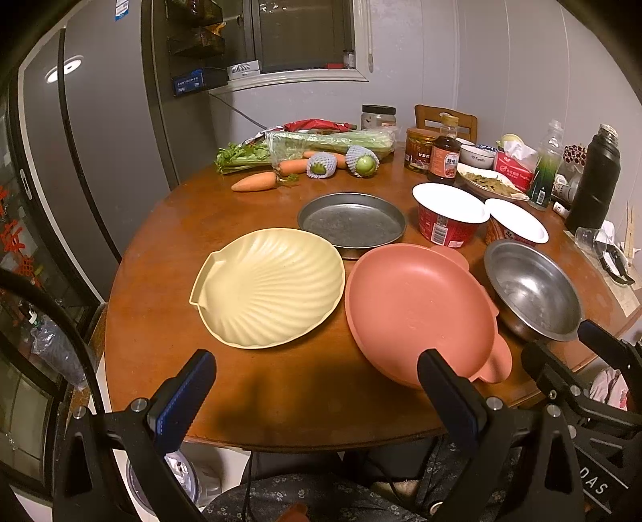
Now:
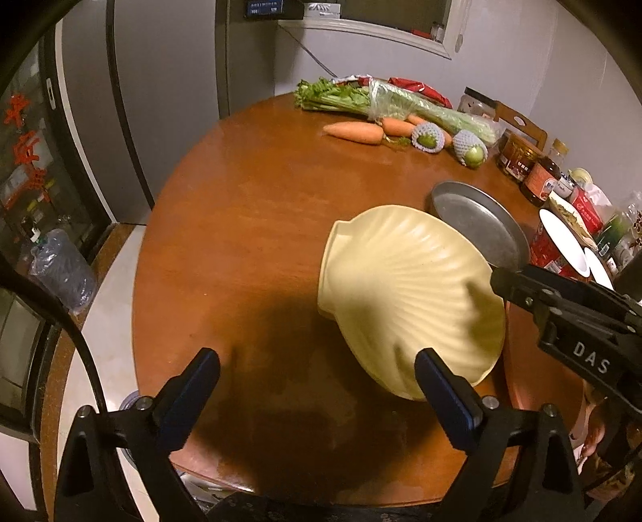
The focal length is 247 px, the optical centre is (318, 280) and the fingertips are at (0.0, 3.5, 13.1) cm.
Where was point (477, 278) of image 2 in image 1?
[326, 263]
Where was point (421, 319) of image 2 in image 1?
[274, 303]
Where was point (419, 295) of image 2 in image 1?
[275, 287]
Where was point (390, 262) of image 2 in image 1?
[255, 271]
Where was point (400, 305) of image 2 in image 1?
[258, 297]
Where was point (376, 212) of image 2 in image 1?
[243, 239]
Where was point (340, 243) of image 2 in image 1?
[216, 267]
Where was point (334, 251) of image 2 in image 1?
[211, 274]
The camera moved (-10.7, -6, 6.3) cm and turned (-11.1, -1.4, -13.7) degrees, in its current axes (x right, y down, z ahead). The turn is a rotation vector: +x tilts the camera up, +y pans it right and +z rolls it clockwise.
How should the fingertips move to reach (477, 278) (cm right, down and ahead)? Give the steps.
Match in image 1: (326, 263)
Lens distortion: too large to triangulate
Estimated depth ≈ 17.2 cm
Right of the camera ≈ 13.0 cm
Down from the camera ≈ -0.2 cm
From the fingertips = (right, down, depth) - fingertips = (13.0, -0.2, 17.2) - (0.0, 3.5, 13.1) = (13.0, -3.7, 4.1) cm
Is that point where the fingertips would close? no
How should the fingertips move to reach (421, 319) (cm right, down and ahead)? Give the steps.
Match in image 1: (274, 303)
Lens distortion: small
Corrected for the turn = (274, 303) rotated by (11.1, 1.4, 13.7) degrees = (281, 245)
Shift in x = 281 - 421 = -140 px
Pixels from centre = 281 - 318 = -37 px
Depth = (focal length × move right - pixels from centre × move ahead) / shift = (247 × (-10.7) - (-37) × 6.3) / (-140) = (-2642.9 - (-233.1)) / (-140) = -2409.8 / (-140) = 17.2 cm
Right of the camera ≈ 7.7 cm
Down from the camera ≈ 2.9 cm
From the fingertips = (right, down, depth) - fingertips = (7.7, 2.9, 17.2) - (0.0, 3.5, 13.1) = (7.7, -0.6, 4.1) cm
Is that point where the fingertips would close? no
